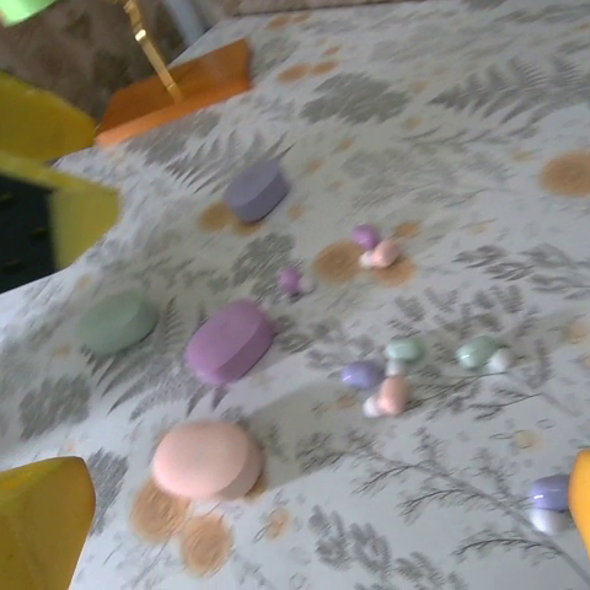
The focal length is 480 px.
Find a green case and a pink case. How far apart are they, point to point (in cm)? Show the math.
Green case: at (117, 323), depth ≈ 35.2 cm
Pink case: at (207, 459), depth ≈ 25.4 cm
Offset across the image ≈ 11.2 cm
Depth offset = 35.2 − 25.4 = 9.8 cm
Straight-line distance = √(offset across the image² + depth offset²) = √(11.2² + 9.8²) = 14.9 cm
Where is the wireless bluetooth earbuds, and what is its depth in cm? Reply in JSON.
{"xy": [393, 393], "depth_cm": 25.8}
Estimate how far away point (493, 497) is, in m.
0.223
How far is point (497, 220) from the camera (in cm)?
32.5
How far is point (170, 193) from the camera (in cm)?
49.2
